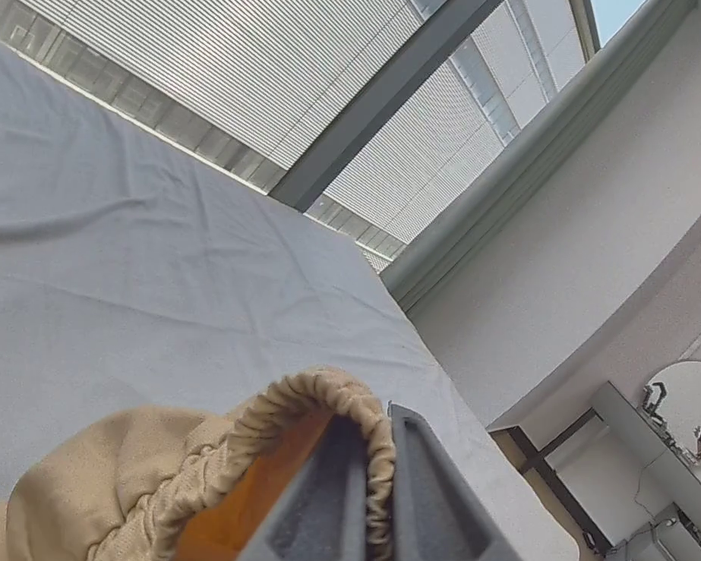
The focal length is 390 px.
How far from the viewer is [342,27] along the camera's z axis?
1148 millimetres

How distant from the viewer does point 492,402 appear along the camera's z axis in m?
1.943

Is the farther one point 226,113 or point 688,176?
point 688,176

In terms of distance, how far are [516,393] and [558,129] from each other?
53.29 inches

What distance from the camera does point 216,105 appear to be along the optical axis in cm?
115.0

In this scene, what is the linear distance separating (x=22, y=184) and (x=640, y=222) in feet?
7.620

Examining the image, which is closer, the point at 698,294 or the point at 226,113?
the point at 226,113

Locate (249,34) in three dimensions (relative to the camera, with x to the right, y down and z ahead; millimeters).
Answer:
(-318, -734, 1028)

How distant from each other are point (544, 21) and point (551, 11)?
0.208 feet

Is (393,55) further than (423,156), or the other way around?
(423,156)

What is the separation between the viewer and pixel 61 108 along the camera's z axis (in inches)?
27.31

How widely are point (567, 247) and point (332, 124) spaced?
1.369 meters

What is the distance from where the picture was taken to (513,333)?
6.424 feet

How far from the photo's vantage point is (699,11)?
5.175 ft

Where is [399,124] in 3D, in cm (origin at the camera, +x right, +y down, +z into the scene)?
(19.5, -61.0, 146.3)

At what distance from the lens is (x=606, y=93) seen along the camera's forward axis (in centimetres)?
171.9

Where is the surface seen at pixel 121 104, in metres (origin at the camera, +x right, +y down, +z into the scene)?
(-0.685, -0.492, 0.989)

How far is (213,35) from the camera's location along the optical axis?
3.207ft

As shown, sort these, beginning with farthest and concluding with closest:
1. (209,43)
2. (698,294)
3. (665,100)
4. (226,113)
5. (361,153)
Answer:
(698,294) > (665,100) > (361,153) > (226,113) > (209,43)

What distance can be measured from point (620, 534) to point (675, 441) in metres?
0.729

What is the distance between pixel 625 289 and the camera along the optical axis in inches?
66.40

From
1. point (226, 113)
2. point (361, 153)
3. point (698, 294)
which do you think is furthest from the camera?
point (698, 294)

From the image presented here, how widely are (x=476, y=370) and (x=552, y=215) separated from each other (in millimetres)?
924
